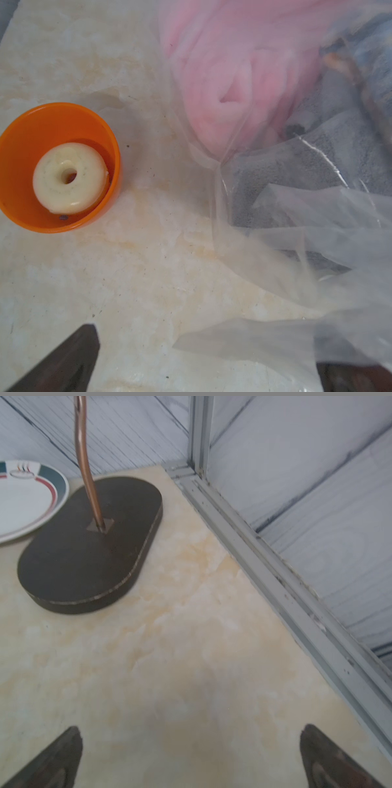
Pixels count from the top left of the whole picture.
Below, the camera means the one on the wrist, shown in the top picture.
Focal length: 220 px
Prompt: From the hand camera, give the orange cup @ (x=20, y=190)'s vertical offset from the gripper centerline. Answer in a sentence.
Response: Offset is 6mm up.

Prompt: How far do the fingertips need to slide left or right to match up with the orange cup @ (x=20, y=190)? Answer in a sentence.
Response: My estimate is 164mm left.

Prompt: Still short of the orange cup @ (x=20, y=190) after the jaws advance 60mm straight ahead?
Response: Yep.

